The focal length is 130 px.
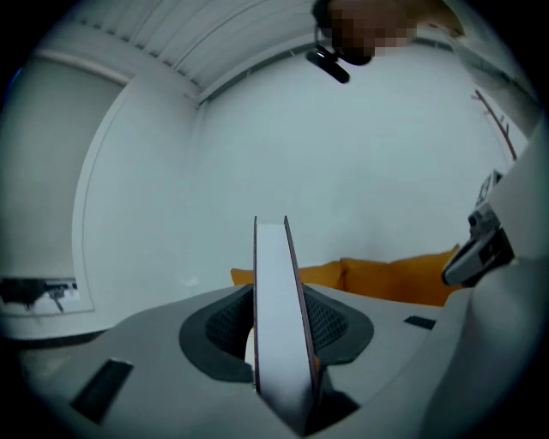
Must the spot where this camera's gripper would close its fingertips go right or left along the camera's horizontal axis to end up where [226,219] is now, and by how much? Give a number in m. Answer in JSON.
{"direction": "left", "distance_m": 0.357}

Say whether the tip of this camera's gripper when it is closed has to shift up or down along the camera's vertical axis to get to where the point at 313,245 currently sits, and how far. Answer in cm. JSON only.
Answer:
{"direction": "down", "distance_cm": 8.1}

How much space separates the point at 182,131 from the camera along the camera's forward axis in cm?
110.2

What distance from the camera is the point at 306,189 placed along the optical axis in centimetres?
71.1

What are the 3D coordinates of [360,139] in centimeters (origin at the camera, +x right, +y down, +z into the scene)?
(49.6, -46.3, 58.5)

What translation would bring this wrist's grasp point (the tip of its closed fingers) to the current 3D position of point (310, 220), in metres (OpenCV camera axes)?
(0.193, -0.052, 0.585)

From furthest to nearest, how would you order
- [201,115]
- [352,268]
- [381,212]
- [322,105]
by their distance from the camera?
[201,115] → [322,105] → [381,212] → [352,268]

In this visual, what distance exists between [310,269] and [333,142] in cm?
70.5

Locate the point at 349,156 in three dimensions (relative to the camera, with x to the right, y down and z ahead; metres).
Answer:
(0.420, -0.354, 0.613)

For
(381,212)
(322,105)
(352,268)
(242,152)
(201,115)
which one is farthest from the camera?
(201,115)

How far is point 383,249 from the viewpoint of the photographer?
1.668ft

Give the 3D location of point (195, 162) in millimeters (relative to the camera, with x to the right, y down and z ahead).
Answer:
(-806, -601, 1157)

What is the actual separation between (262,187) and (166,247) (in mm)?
1012

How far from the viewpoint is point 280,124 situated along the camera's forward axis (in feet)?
2.663

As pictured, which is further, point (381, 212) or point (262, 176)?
point (262, 176)

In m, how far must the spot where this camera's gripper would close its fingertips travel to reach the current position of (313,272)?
0.433

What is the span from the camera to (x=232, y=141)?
99.1cm

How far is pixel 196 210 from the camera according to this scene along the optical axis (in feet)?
3.569

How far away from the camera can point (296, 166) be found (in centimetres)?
74.8

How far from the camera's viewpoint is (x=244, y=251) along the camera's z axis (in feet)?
2.823

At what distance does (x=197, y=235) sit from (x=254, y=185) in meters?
0.678

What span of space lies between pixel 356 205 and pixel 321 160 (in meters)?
0.318

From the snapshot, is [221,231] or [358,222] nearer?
[358,222]

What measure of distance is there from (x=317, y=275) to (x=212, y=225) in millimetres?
878

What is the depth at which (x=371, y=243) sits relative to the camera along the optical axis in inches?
21.28

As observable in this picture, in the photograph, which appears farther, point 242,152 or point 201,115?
point 201,115

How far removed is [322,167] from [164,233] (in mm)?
1354
